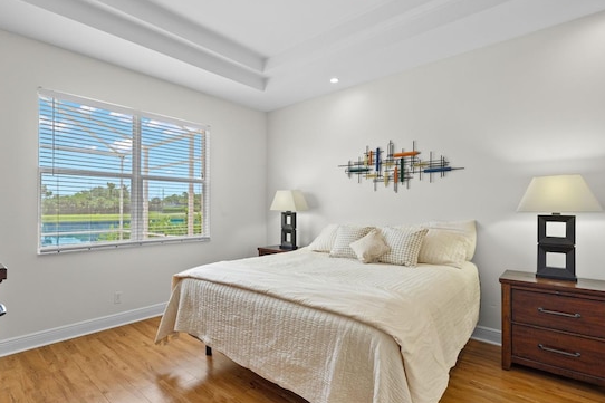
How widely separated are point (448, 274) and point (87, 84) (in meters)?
3.52

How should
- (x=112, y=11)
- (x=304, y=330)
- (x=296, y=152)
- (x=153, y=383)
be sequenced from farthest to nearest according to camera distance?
1. (x=296, y=152)
2. (x=112, y=11)
3. (x=153, y=383)
4. (x=304, y=330)

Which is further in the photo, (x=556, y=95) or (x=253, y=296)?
(x=556, y=95)

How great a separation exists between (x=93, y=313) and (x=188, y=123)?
7.30ft

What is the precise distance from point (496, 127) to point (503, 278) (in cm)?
133

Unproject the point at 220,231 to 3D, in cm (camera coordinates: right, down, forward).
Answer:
(-106, 39, 418)

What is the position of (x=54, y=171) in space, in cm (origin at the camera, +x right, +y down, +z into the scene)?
(-218, -26, 283)

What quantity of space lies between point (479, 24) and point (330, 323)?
8.24 feet

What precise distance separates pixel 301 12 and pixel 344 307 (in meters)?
2.43

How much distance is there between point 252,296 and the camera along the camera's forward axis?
1983mm

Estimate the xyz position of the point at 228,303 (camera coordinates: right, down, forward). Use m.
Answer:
(-0.48, 0.66, 2.10)

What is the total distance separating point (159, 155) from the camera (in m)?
3.62

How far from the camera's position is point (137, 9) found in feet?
8.54

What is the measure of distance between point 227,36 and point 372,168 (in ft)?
6.59

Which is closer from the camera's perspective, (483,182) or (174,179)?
(483,182)

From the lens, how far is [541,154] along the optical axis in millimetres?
2721

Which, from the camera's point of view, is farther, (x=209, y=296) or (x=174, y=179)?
(x=174, y=179)

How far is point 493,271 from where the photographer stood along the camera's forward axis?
9.60 feet

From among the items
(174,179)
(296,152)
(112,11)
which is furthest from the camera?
(296,152)

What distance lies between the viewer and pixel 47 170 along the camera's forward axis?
2795mm

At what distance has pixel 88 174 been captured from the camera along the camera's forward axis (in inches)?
120

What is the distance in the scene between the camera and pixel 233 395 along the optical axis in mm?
2004

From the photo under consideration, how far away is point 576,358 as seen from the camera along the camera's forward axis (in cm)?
214
